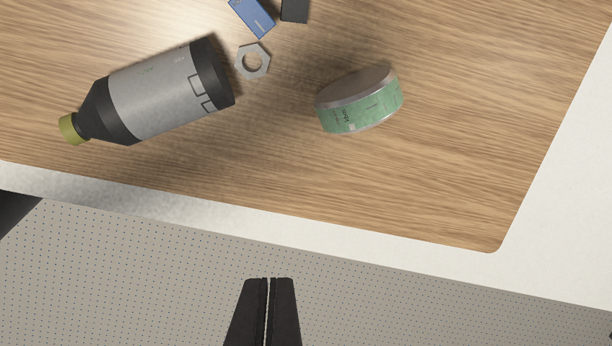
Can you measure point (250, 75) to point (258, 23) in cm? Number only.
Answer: 7
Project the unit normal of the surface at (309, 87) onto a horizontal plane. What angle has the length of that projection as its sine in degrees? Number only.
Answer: 0
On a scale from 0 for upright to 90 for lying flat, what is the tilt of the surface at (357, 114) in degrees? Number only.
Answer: 76
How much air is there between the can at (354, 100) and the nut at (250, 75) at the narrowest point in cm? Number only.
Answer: 6
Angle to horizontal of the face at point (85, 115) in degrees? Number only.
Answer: 43
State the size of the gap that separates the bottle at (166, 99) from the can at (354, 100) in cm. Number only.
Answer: 8
